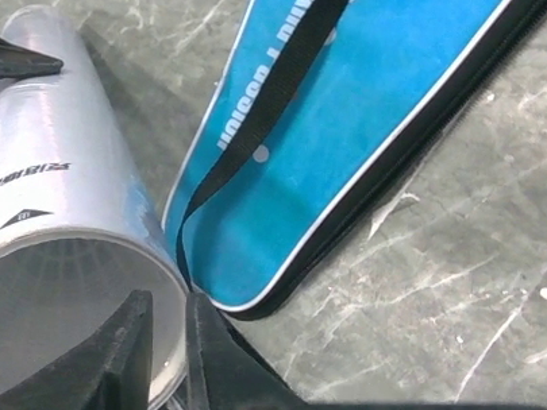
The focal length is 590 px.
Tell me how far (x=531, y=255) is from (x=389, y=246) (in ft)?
0.223

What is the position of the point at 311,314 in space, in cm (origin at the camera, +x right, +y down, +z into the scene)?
(2.1, 6.5, 34.8)

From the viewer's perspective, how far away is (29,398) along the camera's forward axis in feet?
0.245

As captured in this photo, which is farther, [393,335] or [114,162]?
[393,335]

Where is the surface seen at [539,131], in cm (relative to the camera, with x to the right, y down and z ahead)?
(12.1, -3.4, 29.1)

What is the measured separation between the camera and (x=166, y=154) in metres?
0.420

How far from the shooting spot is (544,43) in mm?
293

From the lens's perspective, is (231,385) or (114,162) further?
(114,162)

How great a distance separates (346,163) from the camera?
0.326 meters

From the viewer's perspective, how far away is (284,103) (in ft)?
1.130

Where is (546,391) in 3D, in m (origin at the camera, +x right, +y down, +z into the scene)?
(0.122, 0.085, 0.281)

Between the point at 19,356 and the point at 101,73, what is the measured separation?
0.350 meters

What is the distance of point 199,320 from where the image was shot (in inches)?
4.54

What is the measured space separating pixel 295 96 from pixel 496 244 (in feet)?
0.444

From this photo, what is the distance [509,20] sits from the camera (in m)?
0.290

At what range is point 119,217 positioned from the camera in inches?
5.67

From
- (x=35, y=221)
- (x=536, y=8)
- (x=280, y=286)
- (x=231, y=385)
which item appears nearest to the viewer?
(x=231, y=385)

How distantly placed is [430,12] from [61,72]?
7.25 inches

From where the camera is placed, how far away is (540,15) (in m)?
0.290

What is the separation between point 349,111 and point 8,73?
17.7 cm

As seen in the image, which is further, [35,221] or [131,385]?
[35,221]

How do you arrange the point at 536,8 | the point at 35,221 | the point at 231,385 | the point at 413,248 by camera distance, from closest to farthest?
the point at 231,385 < the point at 35,221 < the point at 536,8 < the point at 413,248
